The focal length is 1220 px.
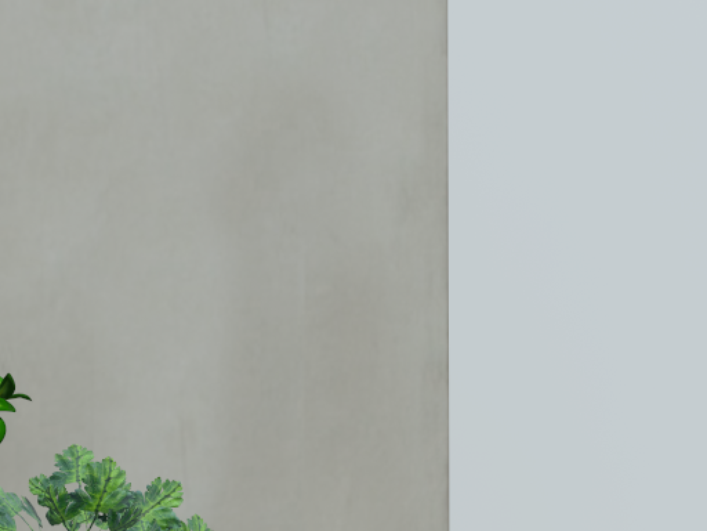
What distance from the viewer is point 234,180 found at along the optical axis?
1.37 m

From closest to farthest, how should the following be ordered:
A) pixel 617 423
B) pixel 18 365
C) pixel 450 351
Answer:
pixel 18 365
pixel 450 351
pixel 617 423

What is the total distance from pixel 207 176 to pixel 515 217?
0.53 meters

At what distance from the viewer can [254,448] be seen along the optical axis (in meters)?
1.41

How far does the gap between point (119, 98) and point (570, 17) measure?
0.75 m

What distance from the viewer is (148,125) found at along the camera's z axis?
4.31 ft

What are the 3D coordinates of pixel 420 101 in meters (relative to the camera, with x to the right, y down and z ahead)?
(0.08, -0.20, 1.51)

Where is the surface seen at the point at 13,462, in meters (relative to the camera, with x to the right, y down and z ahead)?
(-0.35, 0.20, 1.26)

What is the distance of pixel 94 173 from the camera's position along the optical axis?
1283 millimetres

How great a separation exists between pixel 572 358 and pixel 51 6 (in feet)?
3.03

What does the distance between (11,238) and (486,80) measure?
73cm

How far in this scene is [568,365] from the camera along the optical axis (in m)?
1.78

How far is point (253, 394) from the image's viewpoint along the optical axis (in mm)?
1403

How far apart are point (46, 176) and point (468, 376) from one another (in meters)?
0.69

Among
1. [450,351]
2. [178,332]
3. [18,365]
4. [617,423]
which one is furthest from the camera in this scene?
[617,423]

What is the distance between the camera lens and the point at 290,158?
141cm

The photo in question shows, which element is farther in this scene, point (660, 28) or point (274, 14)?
point (660, 28)

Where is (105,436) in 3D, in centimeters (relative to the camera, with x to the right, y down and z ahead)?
(-26, 18, 131)

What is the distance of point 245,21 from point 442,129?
303mm

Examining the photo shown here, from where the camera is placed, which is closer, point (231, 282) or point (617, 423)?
point (231, 282)

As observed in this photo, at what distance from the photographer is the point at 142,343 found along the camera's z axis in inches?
52.2

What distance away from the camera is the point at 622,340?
6.03 feet

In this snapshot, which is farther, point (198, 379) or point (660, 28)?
point (660, 28)
